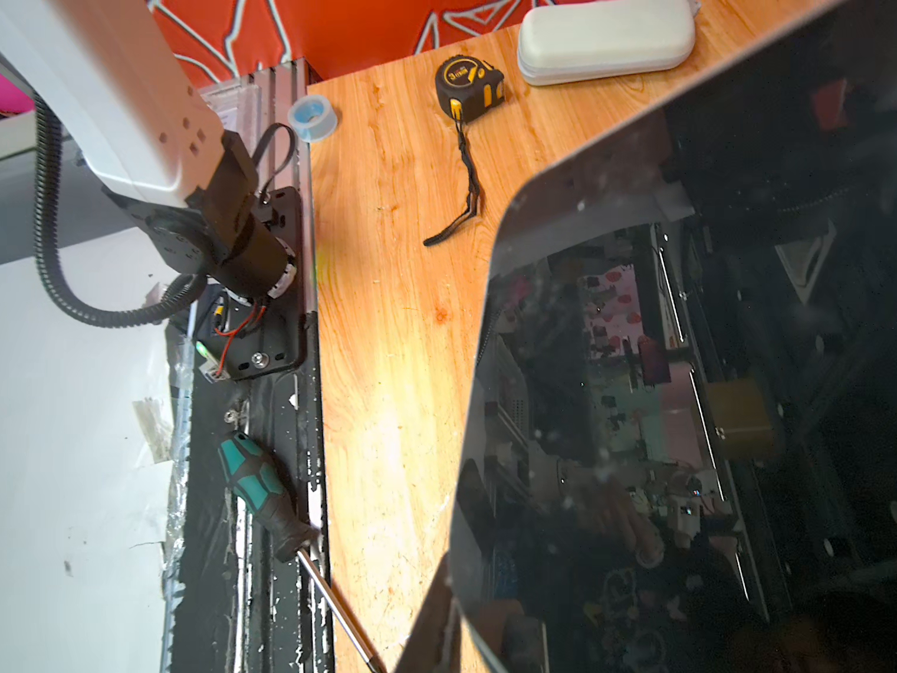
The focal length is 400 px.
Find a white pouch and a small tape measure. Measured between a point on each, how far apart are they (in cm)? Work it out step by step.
White pouch: at (610, 38), depth: about 40.7 cm
Small tape measure: at (468, 82), depth: about 42.0 cm
Difference across the image: about 15.1 cm
Depth difference = 42.0 - 40.7 = 1.3 cm
Distance = sqrt(difference across the image^2 + depth difference^2) = sqrt(15.1^2 + 1.3^2) = 15.2 cm
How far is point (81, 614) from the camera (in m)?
0.310
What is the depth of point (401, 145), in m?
0.448
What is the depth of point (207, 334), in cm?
38.0
